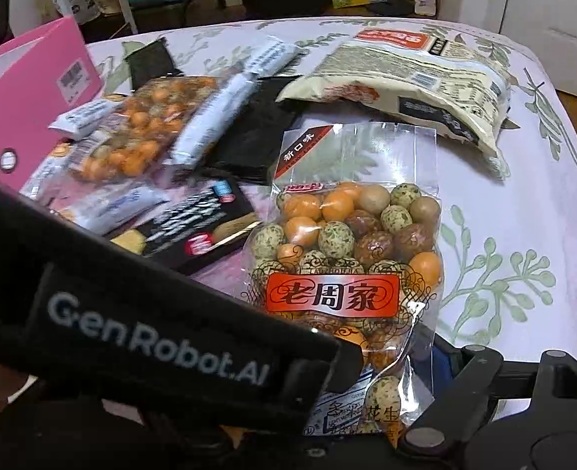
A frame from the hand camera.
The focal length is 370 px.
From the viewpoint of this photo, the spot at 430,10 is 54 inches away.
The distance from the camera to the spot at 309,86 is 11 inches.
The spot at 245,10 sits 60 inches from the camera.
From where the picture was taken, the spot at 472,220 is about 8 inches away.
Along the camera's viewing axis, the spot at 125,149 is 11 inches out.
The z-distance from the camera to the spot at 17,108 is 11 inches.
